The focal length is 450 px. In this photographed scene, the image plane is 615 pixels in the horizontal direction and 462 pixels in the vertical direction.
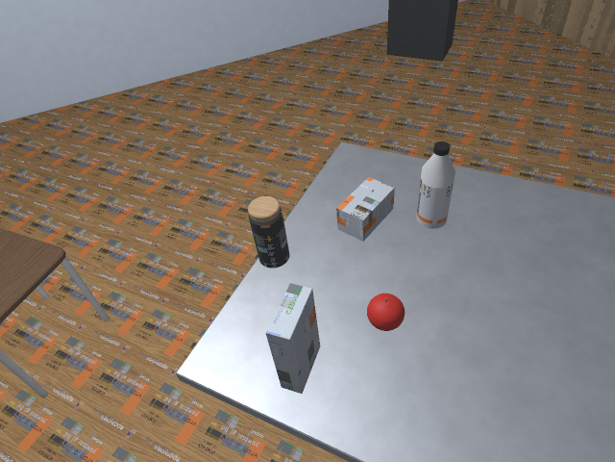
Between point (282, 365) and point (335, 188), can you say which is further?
point (335, 188)

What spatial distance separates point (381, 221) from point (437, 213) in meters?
0.128

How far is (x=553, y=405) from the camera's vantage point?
28.08 inches

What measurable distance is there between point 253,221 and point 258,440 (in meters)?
1.090

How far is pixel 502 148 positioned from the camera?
268.8 centimetres

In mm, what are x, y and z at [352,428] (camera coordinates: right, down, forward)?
(71, 313, 716)

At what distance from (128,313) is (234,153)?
49.14 inches

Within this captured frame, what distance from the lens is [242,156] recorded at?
287.1 cm

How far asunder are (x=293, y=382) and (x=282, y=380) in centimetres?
2.0

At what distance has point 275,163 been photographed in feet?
9.155

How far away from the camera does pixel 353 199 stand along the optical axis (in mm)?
993

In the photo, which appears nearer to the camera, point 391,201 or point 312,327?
point 312,327

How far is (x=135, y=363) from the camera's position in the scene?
74.90 inches

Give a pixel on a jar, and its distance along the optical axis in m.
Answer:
(268,231), 0.878 m

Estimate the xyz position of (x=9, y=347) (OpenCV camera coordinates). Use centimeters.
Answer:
(-132.9, 52.0, 201.4)

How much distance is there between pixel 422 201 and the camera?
0.967 meters

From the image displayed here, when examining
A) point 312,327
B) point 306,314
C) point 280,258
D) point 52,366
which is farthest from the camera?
point 52,366

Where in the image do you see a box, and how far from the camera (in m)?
(365, 208), 0.971 m

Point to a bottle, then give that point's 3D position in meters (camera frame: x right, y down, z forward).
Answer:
(435, 188), at (0.261, -0.087, 0.919)

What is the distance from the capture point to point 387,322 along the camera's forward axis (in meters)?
0.794
